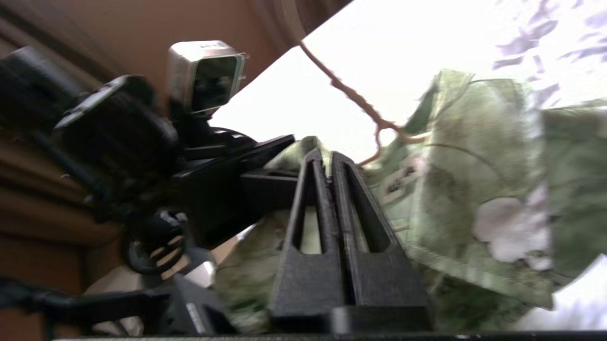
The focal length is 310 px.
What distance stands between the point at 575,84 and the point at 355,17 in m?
0.526

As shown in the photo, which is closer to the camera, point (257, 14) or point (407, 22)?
point (407, 22)

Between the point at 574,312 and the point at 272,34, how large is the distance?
1717 mm

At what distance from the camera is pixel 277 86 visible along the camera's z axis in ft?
2.760

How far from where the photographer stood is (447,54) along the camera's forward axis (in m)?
0.667

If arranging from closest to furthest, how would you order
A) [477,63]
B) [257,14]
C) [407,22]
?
[477,63]
[407,22]
[257,14]

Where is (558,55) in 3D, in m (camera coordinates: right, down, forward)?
(0.489, -0.223, 0.577)

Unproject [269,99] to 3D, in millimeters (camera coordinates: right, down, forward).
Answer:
(-93, -195, 831)

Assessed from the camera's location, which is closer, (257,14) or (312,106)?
(312,106)

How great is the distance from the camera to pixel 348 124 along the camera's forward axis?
2.273ft

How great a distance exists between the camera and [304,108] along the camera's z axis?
0.765 meters

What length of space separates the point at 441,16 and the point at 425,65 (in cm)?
14.6

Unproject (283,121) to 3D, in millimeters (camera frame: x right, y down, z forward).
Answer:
(-52, -125, 774)

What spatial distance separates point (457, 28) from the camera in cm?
68.5

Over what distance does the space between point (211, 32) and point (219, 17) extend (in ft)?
0.265

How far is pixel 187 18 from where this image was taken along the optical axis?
1.403 meters

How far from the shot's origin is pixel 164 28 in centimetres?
137.7

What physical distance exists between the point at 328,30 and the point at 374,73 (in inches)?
9.20

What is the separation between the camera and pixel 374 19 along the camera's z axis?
0.798 metres

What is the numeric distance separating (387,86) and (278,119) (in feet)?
0.912

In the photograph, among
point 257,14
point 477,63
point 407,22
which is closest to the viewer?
point 477,63

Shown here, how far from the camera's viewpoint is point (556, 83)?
555mm
